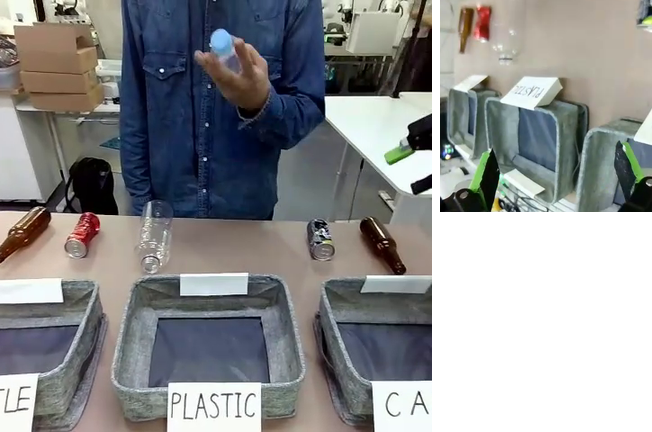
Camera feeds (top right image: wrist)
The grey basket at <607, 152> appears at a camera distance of 42.4 centimeters.
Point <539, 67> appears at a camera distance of 58.7 centimeters.
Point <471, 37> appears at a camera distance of 85.2 centimeters.
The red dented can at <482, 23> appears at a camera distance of 72.1 centimeters.
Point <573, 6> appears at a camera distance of 48.5 centimeters.
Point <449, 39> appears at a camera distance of 251.6 centimeters.
